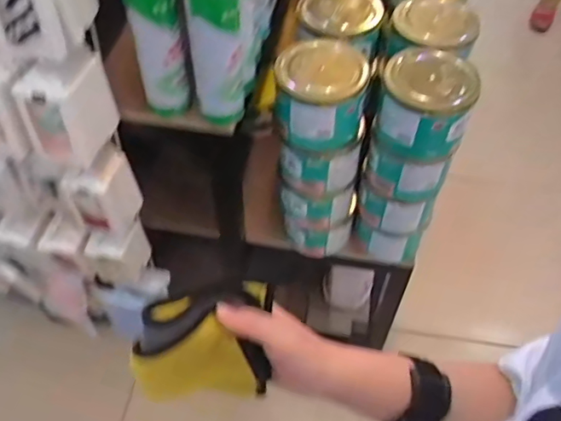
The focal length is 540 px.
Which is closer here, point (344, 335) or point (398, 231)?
point (398, 231)

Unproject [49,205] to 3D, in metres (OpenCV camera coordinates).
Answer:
(-0.394, -0.008, 0.925)

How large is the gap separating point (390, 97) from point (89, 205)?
0.483 metres

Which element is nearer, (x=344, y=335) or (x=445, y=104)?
(x=445, y=104)

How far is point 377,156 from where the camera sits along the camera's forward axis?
2.905 feet

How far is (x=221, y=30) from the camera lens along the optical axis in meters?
0.655

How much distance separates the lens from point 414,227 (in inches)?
38.14

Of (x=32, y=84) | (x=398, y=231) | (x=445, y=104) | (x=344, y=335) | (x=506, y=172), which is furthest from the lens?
(x=506, y=172)

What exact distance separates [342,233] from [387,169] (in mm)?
216

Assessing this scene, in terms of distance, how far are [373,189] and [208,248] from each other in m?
0.480

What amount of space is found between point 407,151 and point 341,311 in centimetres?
77.1

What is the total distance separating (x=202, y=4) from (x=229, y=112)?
7.12 inches

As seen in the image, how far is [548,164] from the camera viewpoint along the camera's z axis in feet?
6.059

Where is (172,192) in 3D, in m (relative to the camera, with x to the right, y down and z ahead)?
(-0.206, -0.035, 1.036)

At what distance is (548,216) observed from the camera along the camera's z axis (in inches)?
79.33

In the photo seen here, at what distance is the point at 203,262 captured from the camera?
1279 mm

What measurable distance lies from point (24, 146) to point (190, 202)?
382 mm

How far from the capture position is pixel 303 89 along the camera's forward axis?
765mm

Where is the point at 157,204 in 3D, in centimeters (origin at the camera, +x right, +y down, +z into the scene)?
(-23.9, -1.1, 105.4)

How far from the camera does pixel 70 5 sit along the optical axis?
1.989ft

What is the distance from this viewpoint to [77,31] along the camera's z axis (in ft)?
2.044

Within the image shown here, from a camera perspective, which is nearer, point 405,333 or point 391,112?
point 391,112

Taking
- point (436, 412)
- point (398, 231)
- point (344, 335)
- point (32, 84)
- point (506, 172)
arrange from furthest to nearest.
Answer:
point (506, 172)
point (344, 335)
point (398, 231)
point (32, 84)
point (436, 412)
